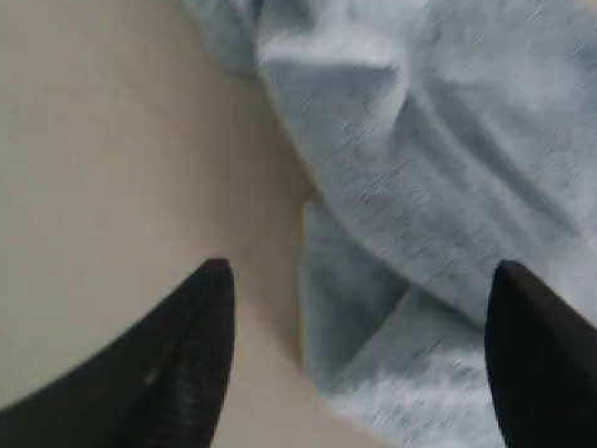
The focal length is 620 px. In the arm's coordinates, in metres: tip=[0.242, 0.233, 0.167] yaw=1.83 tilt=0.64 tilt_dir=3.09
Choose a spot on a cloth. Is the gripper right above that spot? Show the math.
Cloth: pixel (474, 123)
Going straight down, the gripper lands at: (275, 299)
Offset right in the picture ≈ 0.099 m
Offset up in the picture ≈ 0.091 m
Picture right, in the arm's axes = (cos(yaw), sin(yaw)) = (cos(1.83), sin(1.83)) = (-0.256, 0.967)
Picture up, in the arm's axes = (-sin(yaw), cos(yaw)) = (-0.967, -0.256)
Move = offset right * picture right + offset up * picture up = 0.099 * (-0.256, 0.967) + 0.091 * (-0.967, -0.256) = (-0.113, 0.072) m
New position = tip + move = (0.242, 0.233) + (-0.113, 0.072) = (0.129, 0.305) m
Distance to move = sqrt((-0.113)^2 + 0.072^2) = 0.134 m
Lined up (within 0.02 m)? 0.134 >= 0.02, so no
